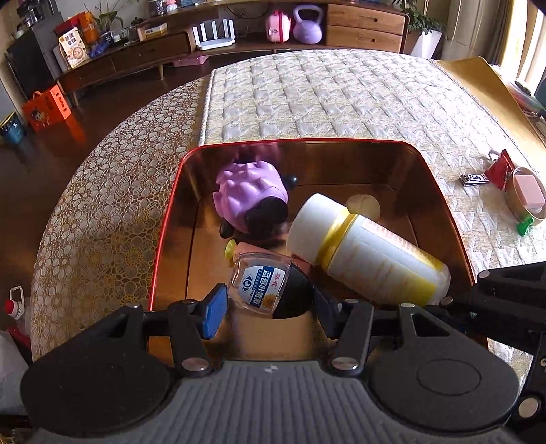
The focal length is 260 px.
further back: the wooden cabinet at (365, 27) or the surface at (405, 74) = wooden cabinet at (365, 27)
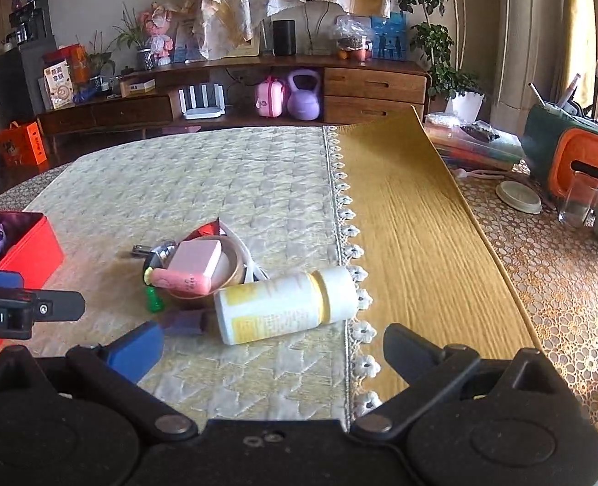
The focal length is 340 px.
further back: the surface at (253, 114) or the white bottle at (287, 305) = surface at (253, 114)
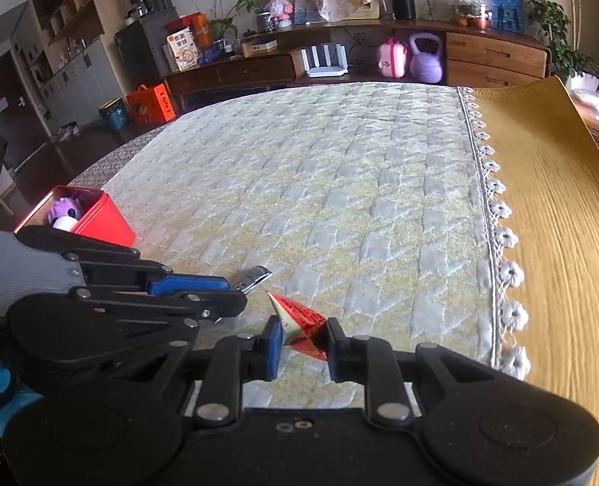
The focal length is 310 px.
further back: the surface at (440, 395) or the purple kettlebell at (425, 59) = purple kettlebell at (425, 59)
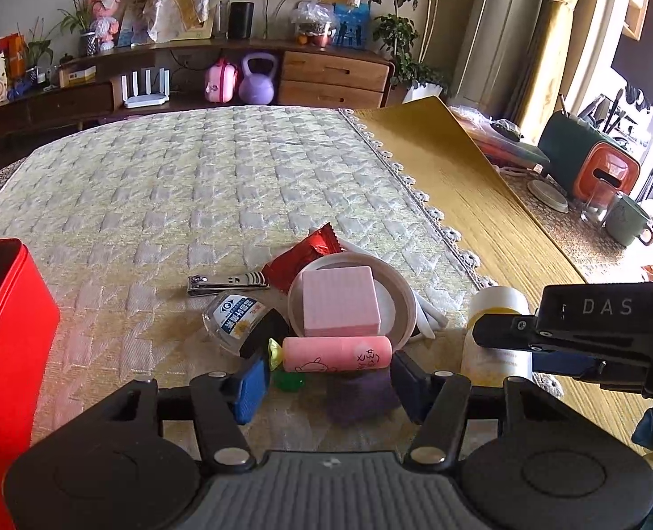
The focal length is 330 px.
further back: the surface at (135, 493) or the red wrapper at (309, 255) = red wrapper at (309, 255)
